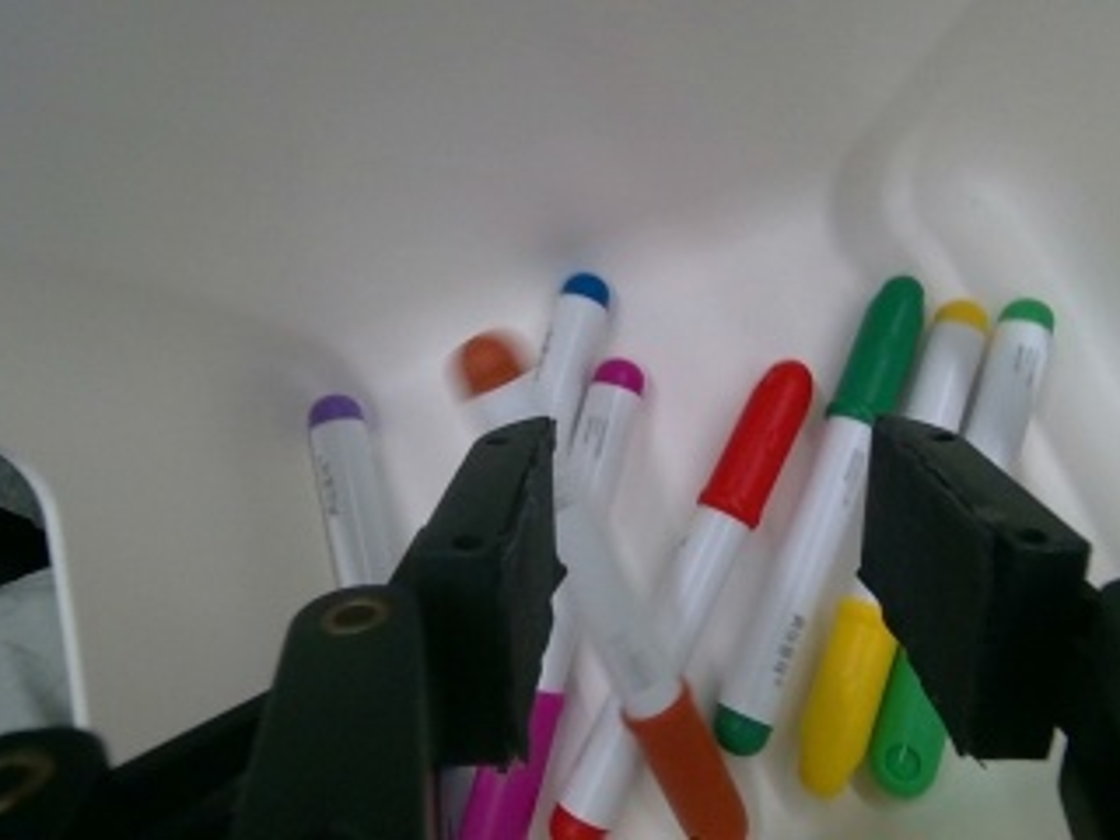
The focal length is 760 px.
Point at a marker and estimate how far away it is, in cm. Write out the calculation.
Location: (880, 351)
Opposite edges: (733, 749), (909, 280)
Span in pixels = sqrt((909 - 733)**2 + (749 - 280)**2) = 501 px
True span ~ 13.7 cm
Distance = focal length * true span / span in pixels = 760 * 13.7 / 501 = 20.8 cm
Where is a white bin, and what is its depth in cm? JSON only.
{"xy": [246, 194], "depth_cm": 15.6}
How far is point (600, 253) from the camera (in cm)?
21.7
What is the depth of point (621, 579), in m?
0.203
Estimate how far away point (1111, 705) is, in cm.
6.3
